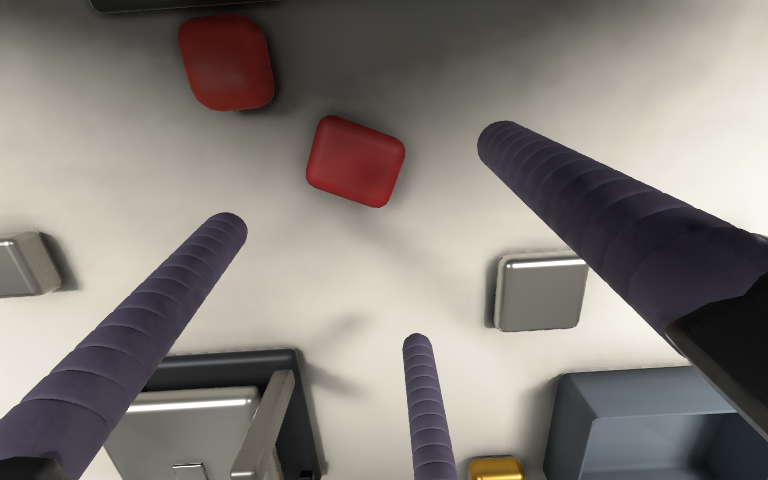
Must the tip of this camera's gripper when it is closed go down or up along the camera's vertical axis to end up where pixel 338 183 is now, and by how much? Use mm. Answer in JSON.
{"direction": "up", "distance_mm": 37}

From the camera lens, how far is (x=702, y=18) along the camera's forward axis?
0.553 feet

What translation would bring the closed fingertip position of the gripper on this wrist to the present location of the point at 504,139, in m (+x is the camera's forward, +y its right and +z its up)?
(-0.049, 0.039, 0.035)

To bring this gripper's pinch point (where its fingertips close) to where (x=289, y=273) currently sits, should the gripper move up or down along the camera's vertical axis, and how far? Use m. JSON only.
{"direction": "down", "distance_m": 0.022}

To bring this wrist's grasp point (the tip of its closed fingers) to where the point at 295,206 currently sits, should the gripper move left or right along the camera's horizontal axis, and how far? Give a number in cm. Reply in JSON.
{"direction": "left", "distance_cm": 5.9}

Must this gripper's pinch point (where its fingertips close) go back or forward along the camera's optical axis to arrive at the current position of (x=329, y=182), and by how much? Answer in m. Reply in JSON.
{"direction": "forward", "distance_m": 0.036}

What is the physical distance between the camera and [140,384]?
0.227ft

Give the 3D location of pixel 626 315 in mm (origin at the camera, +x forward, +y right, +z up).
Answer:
(238, 195, -61)

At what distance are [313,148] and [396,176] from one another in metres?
0.051

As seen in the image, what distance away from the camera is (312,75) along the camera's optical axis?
0.176m

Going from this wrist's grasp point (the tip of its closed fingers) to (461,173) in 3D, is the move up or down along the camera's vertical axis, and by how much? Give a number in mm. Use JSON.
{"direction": "up", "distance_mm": 47}

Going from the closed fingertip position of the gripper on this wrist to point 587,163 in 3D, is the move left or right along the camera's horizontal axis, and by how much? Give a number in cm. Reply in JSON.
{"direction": "right", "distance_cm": 4.5}

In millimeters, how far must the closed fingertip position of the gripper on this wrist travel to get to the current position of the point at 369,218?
69

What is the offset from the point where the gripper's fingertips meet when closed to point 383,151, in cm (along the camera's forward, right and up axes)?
(3.0, 0.2, 5.4)

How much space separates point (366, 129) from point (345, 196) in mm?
41

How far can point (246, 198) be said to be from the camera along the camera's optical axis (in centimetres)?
20.1

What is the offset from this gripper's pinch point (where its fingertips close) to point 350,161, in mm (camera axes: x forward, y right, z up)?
(31, -18, 49)

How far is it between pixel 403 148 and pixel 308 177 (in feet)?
0.194

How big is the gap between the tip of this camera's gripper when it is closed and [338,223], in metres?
0.075

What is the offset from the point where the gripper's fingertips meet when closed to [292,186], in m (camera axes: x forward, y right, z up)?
(0.058, -0.059, 0.039)
